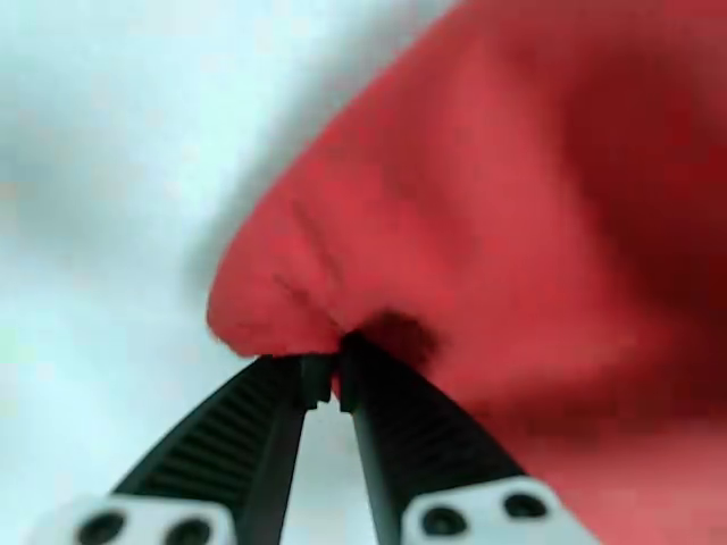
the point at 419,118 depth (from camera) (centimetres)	10.7
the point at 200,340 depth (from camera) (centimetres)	14.5
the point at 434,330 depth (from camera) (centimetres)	13.2
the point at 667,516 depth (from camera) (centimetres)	13.9
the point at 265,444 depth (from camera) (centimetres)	9.0
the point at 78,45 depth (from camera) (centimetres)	10.9
